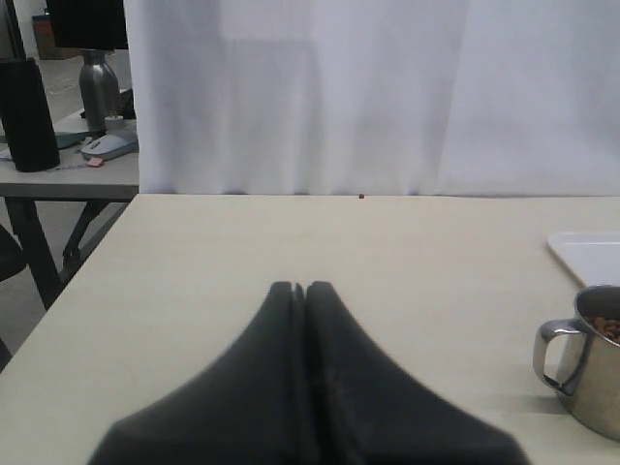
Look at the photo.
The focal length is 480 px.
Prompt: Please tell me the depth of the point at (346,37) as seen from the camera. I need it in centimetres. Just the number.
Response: 59.5

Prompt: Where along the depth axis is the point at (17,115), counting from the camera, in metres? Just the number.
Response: 0.801

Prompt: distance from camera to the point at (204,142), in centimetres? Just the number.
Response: 66.0

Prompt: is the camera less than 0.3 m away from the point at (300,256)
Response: No.

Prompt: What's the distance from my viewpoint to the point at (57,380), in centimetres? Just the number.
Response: 37.9

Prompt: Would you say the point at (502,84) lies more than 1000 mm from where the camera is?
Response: No.

